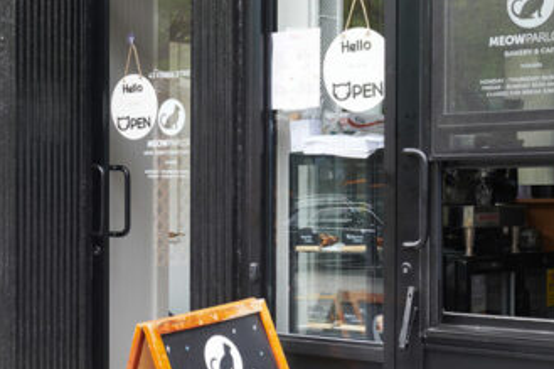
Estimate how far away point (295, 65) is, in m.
4.445
